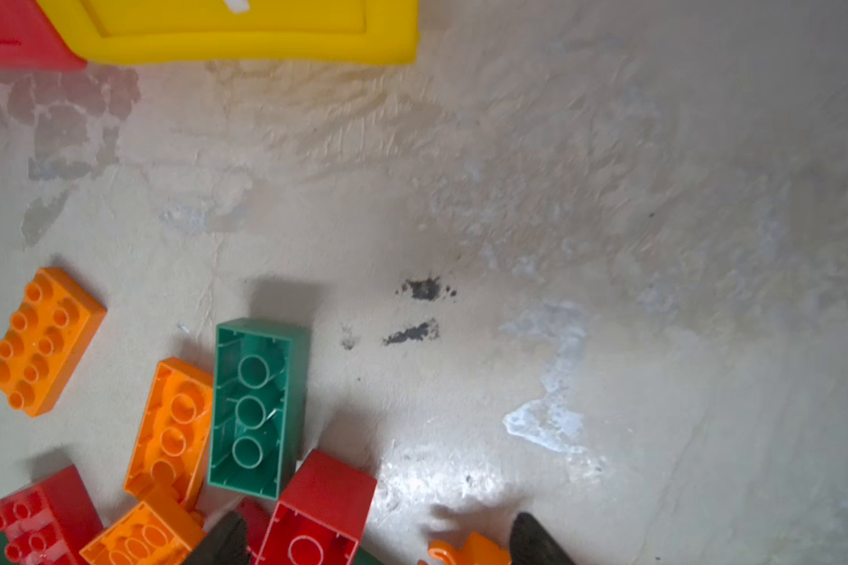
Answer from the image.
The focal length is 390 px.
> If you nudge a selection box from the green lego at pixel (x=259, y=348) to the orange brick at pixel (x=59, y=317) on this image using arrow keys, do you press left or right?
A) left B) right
A) left
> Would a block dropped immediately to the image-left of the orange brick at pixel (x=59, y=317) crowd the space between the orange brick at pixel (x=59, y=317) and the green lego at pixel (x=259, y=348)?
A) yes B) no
B) no
